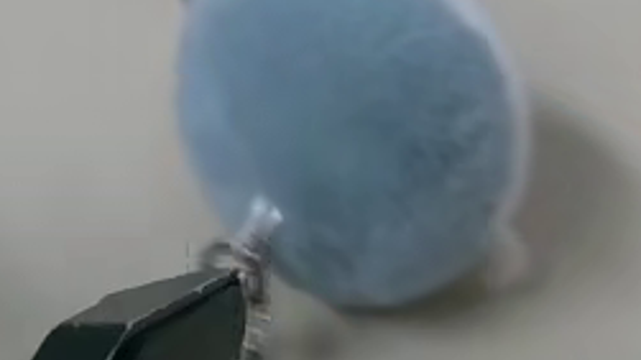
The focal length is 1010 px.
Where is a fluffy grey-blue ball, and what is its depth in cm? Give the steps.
Location: (353, 95)
Edges: (178, 97), (520, 81)
Apparent span = √((520 − 178)² + (97 − 81)²) = 342 px
Real span ≈ 7.0 cm
Depth = focal length × real span ÷ apparent span = 1010 × 7.0 ÷ 342 = 20.7 cm
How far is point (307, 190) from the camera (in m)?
0.200
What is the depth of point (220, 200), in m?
0.207
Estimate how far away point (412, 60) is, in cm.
19.8
